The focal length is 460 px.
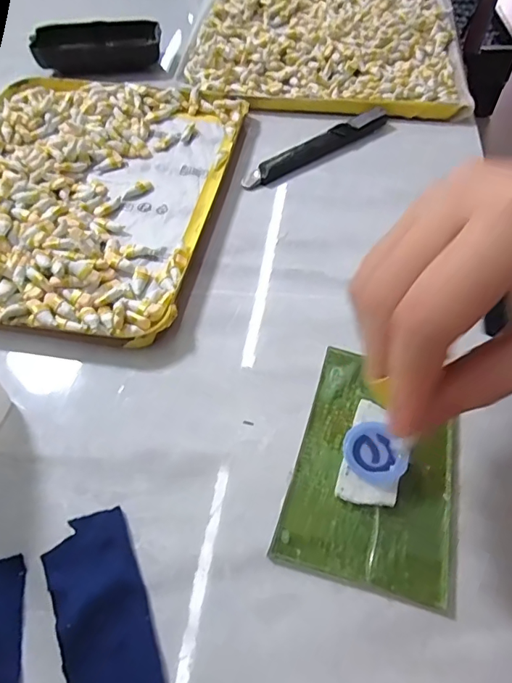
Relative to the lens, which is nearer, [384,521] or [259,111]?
[384,521]

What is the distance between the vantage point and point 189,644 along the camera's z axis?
17.2 cm

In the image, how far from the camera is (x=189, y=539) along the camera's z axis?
0.634 feet

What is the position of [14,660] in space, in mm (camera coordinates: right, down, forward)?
(-88, 116, 169)

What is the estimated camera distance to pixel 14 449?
0.214 meters

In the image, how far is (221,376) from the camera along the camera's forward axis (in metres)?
0.237

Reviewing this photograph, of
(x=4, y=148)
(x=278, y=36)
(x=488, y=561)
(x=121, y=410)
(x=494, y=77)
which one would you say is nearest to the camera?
(x=488, y=561)

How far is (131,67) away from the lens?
415 mm

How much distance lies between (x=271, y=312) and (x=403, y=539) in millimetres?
132

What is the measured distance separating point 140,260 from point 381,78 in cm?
26.8

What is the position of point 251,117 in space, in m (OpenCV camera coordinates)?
(-0.004, -0.181, 0.374)

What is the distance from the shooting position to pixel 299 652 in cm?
17.1

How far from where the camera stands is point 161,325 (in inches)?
9.42

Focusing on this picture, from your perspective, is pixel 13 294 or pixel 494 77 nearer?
pixel 13 294

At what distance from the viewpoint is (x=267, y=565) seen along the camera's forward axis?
7.37 inches

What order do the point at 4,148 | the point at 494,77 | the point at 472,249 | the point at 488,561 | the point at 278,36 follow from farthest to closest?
the point at 494,77 → the point at 278,36 → the point at 4,148 → the point at 488,561 → the point at 472,249

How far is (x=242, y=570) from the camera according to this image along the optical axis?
18.6cm

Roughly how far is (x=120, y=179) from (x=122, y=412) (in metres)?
0.182

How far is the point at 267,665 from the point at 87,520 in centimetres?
9.1

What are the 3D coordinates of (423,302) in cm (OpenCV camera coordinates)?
(4.9, -1.1, 13.4)

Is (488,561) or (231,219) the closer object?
(488,561)

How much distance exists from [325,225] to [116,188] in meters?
0.146

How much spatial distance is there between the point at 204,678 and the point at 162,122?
1.180ft
